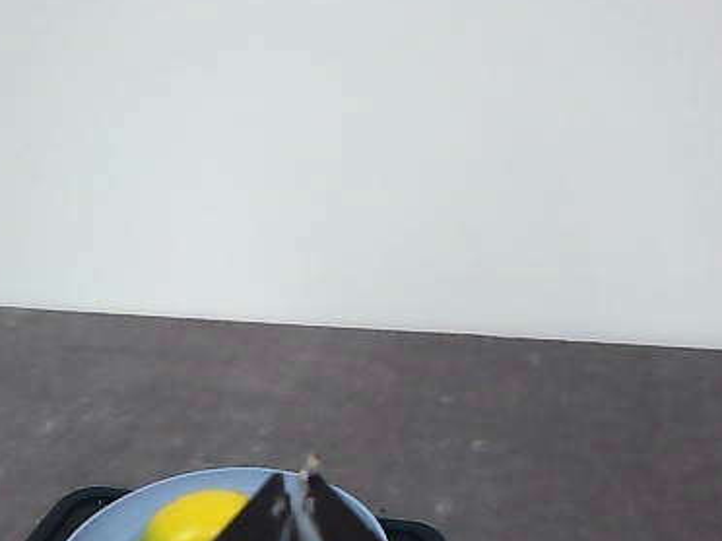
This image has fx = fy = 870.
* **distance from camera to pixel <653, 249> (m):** 0.777
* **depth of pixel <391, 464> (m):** 0.633
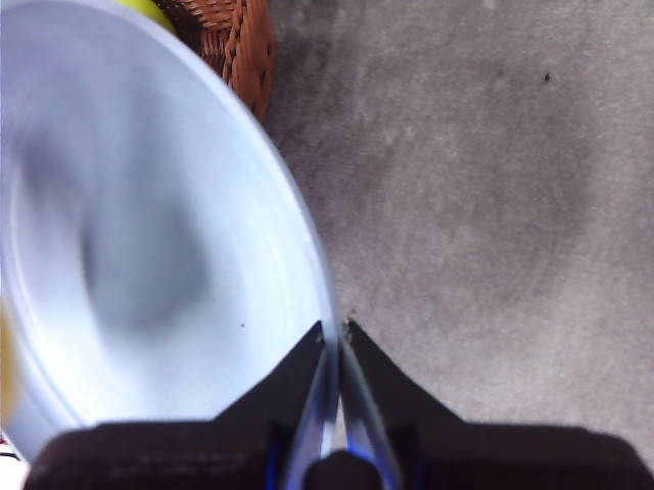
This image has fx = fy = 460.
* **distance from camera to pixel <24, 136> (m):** 0.179
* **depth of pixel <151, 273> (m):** 0.181
